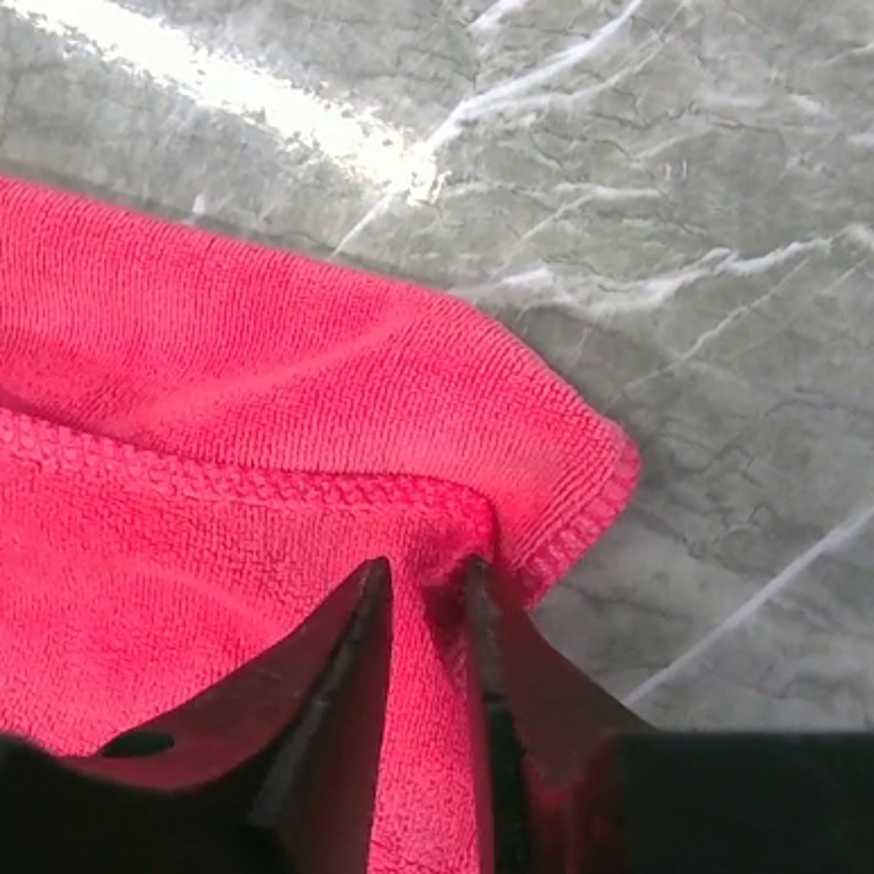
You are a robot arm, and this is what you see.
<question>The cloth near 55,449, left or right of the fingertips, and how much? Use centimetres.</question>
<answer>left: 7 centimetres</answer>
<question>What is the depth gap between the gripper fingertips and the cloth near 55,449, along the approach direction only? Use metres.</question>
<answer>about 0.02 metres</answer>
